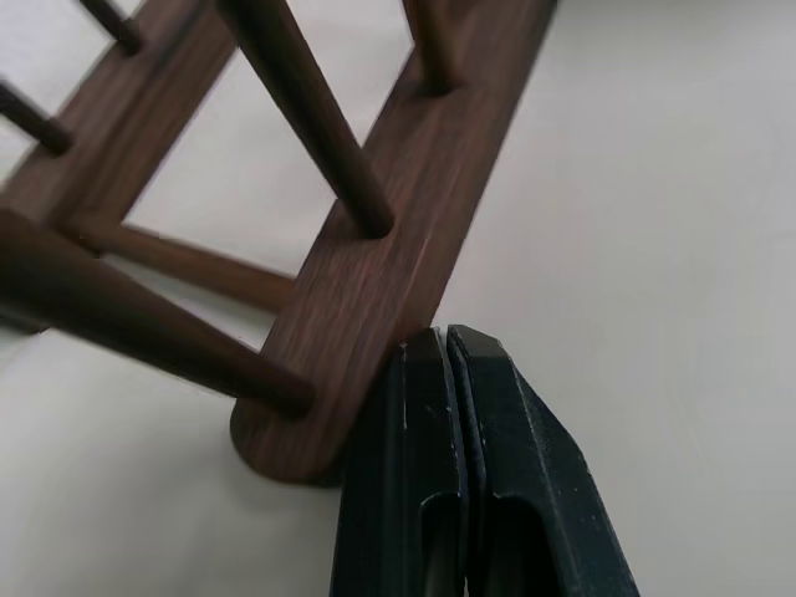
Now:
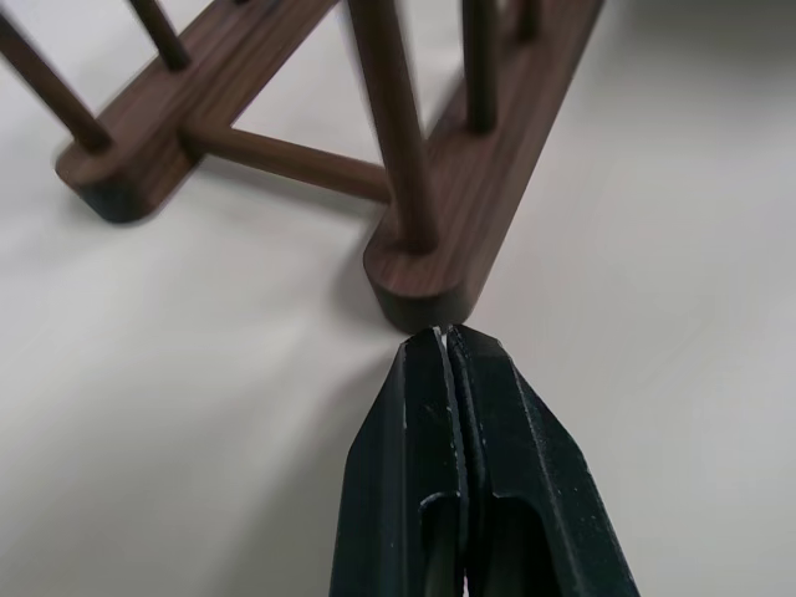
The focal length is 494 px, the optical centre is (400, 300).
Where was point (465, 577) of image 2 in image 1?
on the gripper
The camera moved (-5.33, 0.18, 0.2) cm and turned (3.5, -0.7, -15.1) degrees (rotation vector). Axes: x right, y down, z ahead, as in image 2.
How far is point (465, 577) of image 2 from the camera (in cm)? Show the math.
Match in image 1: it moves with the camera, so can't triangulate
Estimated depth ~ 6.1 cm
